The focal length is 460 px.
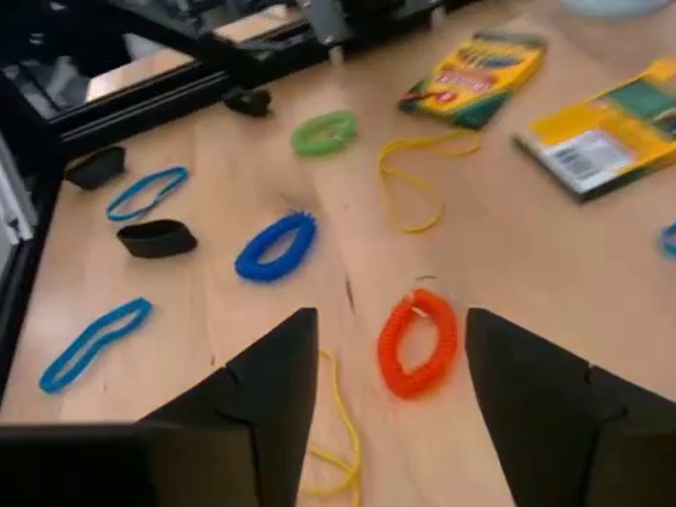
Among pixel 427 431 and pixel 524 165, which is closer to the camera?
pixel 427 431

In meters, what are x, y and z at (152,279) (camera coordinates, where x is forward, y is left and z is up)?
(0.328, 0.130, -0.018)

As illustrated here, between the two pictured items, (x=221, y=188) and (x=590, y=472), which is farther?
(x=221, y=188)

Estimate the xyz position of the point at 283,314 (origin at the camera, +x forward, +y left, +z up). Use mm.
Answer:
(277, 32, -37)

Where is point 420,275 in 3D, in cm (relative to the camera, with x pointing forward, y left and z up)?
(26.7, -4.8, -1.3)

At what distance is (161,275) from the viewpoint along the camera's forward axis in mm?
329

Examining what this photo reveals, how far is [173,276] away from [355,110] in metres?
0.202

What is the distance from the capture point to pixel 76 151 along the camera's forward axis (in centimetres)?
47.1

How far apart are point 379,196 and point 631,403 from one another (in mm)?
263

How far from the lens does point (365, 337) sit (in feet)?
0.825

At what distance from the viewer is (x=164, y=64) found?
0.560 m

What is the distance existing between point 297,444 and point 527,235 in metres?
0.218

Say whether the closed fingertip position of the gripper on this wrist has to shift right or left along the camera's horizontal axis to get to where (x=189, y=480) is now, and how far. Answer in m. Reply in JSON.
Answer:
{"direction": "left", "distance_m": 0.028}

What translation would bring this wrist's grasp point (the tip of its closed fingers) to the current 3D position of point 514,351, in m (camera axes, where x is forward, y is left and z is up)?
(-0.029, -0.017, 0.001)

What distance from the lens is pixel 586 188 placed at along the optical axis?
0.262 m

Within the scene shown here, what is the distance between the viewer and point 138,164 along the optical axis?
43.4 cm

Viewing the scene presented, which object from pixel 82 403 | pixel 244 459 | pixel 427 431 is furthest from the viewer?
pixel 82 403

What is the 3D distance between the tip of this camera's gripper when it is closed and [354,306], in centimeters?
15.8

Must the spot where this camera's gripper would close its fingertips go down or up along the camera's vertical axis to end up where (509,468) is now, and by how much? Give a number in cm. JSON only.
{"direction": "down", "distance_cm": 2.2}

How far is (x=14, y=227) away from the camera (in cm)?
40.8

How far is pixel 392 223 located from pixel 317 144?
4.43 inches

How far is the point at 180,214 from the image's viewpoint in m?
0.367

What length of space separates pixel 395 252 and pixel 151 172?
10.06 inches

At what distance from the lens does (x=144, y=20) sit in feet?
1.336

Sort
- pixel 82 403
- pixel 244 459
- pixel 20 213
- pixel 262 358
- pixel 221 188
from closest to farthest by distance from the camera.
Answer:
pixel 244 459 < pixel 262 358 < pixel 82 403 < pixel 221 188 < pixel 20 213

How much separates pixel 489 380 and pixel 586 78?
0.331m

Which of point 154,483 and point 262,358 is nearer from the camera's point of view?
point 154,483
